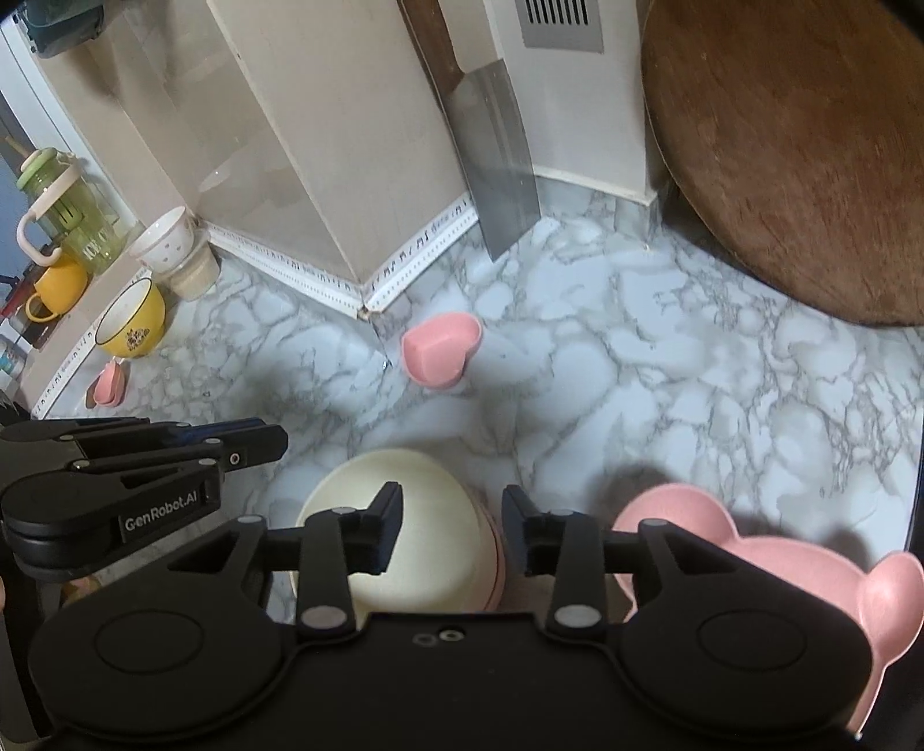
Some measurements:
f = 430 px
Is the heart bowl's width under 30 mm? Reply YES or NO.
NO
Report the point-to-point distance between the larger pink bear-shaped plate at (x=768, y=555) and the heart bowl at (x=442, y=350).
roughly 304 mm
